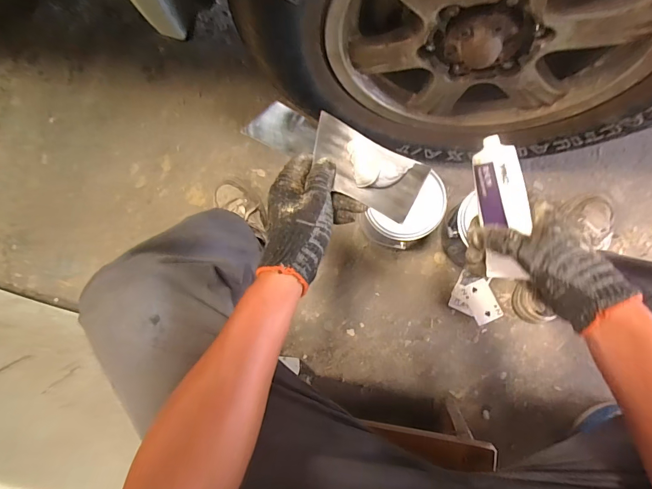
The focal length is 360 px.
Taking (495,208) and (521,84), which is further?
(521,84)

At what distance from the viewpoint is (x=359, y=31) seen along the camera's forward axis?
515mm

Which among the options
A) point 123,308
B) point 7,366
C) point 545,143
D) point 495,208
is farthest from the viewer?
point 545,143

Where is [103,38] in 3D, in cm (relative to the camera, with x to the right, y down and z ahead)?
(-50.0, -46.4, 81.9)

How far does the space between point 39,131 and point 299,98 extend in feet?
1.995

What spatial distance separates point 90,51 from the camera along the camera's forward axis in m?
0.821

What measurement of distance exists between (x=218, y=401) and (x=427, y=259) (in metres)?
0.584

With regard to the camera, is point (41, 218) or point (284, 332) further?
point (41, 218)

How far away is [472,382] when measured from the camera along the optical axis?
2.423ft

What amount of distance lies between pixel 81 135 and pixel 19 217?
0.221 metres

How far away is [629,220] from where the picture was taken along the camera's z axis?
76.2 centimetres

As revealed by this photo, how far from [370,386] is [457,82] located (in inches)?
23.07

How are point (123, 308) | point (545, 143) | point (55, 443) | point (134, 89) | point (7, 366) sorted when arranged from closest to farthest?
point (123, 308) < point (55, 443) < point (7, 366) < point (545, 143) < point (134, 89)

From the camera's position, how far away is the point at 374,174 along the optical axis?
370 millimetres

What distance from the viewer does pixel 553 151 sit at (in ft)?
2.158

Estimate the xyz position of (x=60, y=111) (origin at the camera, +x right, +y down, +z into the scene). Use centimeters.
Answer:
(-59.0, -29.6, 81.0)

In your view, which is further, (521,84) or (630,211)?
(630,211)

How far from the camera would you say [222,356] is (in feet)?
1.009

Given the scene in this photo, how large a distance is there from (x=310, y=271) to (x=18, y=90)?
86.5 cm

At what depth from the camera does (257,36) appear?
487mm

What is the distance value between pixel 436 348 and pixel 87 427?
0.617 metres

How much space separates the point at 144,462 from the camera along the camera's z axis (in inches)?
10.87

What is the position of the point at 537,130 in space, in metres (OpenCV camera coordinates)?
(0.367, -0.198, 0.633)
